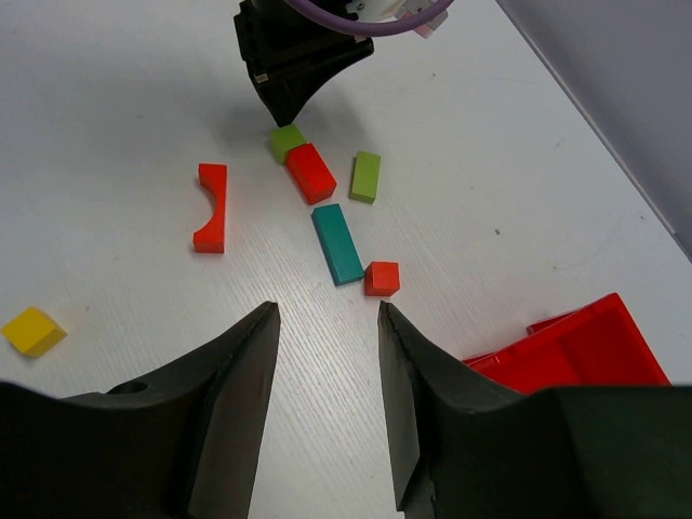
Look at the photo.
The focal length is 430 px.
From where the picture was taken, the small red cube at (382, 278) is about 14.8 in away.
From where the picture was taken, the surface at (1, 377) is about 12.0 in away.
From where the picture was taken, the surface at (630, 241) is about 19.2 in away.
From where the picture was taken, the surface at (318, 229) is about 15.7 in away.
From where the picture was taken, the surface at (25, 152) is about 14.3 in away.
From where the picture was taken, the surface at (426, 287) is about 16.1 in away.
